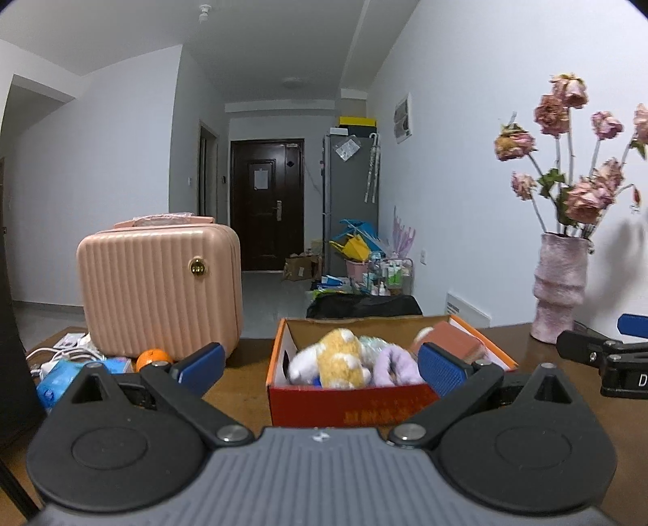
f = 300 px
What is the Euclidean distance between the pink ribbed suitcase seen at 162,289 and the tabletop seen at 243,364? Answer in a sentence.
The pink ribbed suitcase seen at 162,289 and the tabletop seen at 243,364 sit about 19.3 cm from each other.
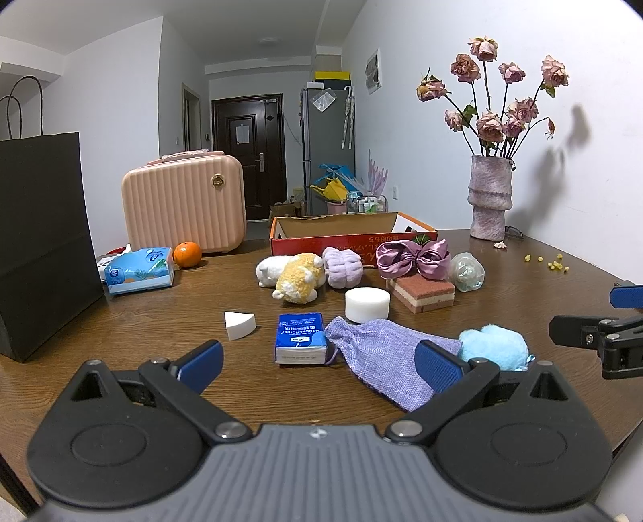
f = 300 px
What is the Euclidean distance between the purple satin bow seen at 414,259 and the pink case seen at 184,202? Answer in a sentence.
The purple satin bow seen at 414,259 and the pink case seen at 184,202 sit about 52.9 cm from each other.
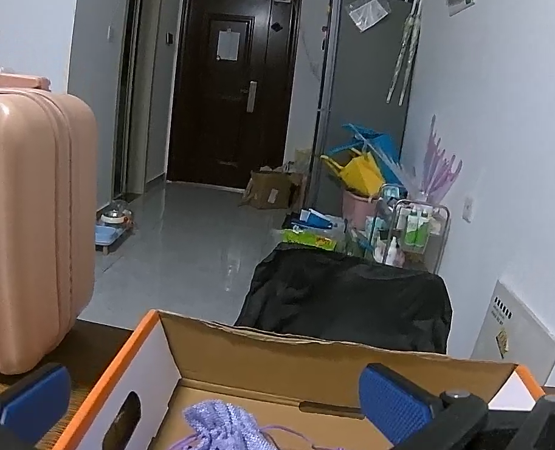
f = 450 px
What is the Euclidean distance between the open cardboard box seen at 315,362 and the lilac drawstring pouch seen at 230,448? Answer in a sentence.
The open cardboard box seen at 315,362 and the lilac drawstring pouch seen at 230,448 sit about 12.6 cm from each other.
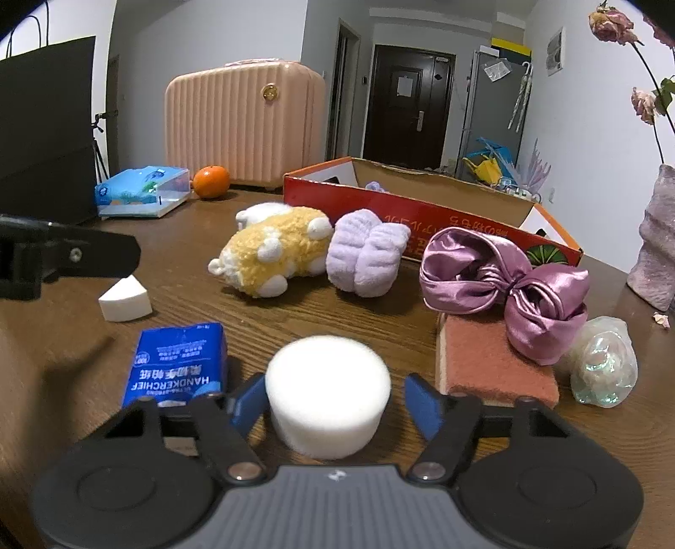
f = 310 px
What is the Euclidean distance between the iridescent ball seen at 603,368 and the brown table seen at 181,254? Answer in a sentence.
The iridescent ball seen at 603,368 and the brown table seen at 181,254 sit about 39.9 cm from each other.
